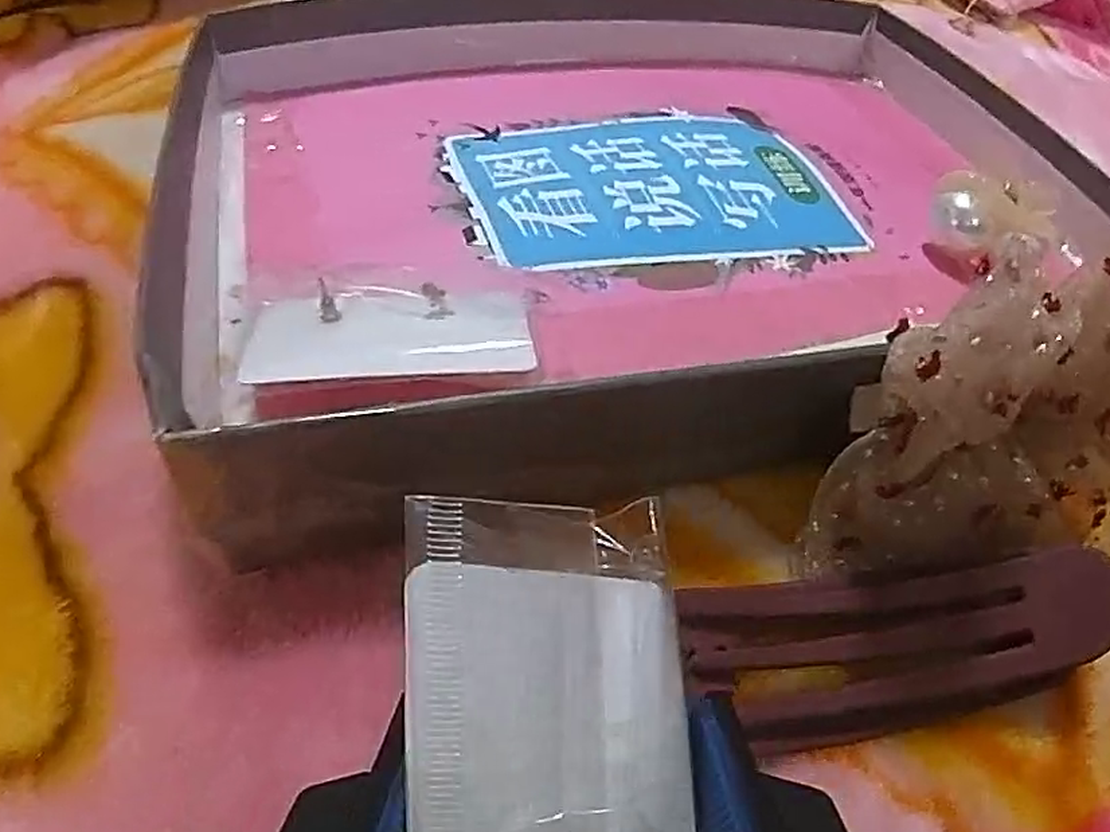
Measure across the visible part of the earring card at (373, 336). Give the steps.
Physical span ≈ 6.5 cm
Edge pixels: (241, 345), (528, 326)
Span in the image = √((528 − 241)² + (345 − 326)²) = 288 px
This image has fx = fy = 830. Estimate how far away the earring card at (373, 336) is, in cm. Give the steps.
Depth = focal length × physical span / span in the image = 830 × 6.5 / 288 = 18.7 cm
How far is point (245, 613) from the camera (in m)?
0.15
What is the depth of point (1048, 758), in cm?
14.6
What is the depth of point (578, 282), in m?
0.21
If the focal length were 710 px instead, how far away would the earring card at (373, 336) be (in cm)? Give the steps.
Depth = focal length × physical span / span in the image = 710 × 6.5 / 288 = 16.0 cm
